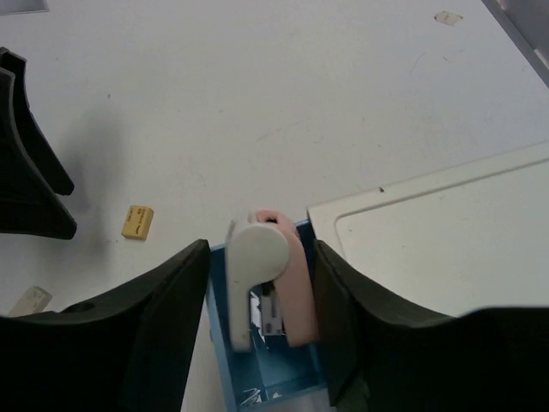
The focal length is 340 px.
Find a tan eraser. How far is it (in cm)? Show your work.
Pixel: (140, 215)
Endpoints: (133, 237), (142, 206)
Size in pixels = sqrt((142 - 133)^2 + (237 - 206)^2) = 32 px
Real size ≈ 3.3 cm
Depth = focal length * real size / size in pixels = 340 * 3.3 / 32 = 35.1 cm
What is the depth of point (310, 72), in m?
0.404
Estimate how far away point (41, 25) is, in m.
0.500
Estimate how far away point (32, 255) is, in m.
0.346
